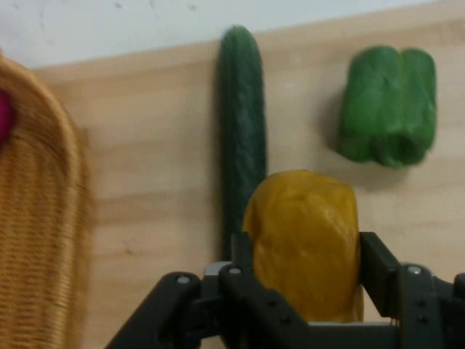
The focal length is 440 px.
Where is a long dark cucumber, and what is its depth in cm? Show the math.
Position in the image: (241, 105)
Edges: (222, 143), (266, 142)
Span in the image = √((266 − 222)² + (143 − 142)²) = 44 px
Physical span ≈ 3.4 cm
Distance from the camera = focal length × physical span ÷ span in the image = 440 × 3.4 ÷ 44 = 34.0 cm
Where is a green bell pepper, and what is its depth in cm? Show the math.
Position in the image: (388, 116)
Edges: (384, 165), (393, 48)
Span in the image = √((393 − 384)² + (165 − 48)²) = 117 px
Physical span ≈ 8.3 cm
Distance from the camera = focal length × physical span ÷ span in the image = 440 × 8.3 ÷ 117 = 31.2 cm
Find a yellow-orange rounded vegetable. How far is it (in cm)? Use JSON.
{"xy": [301, 225], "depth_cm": 16.6}
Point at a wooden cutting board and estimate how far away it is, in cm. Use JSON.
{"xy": [142, 109], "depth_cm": 39.4}
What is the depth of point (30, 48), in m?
0.45
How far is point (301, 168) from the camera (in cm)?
35.5
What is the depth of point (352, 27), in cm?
38.3
